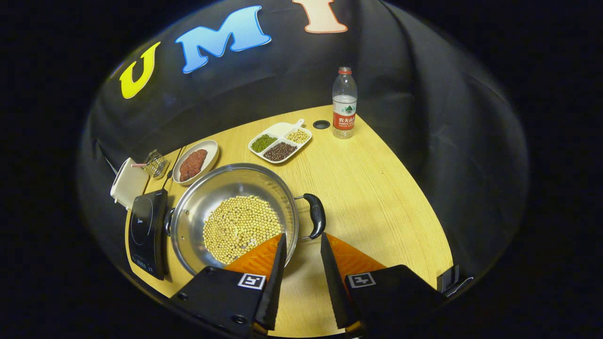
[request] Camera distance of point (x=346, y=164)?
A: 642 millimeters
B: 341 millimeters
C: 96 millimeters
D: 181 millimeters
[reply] B
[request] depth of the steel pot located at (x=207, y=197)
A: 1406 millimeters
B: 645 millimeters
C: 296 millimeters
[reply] C
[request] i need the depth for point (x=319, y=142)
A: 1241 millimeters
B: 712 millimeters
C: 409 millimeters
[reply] C
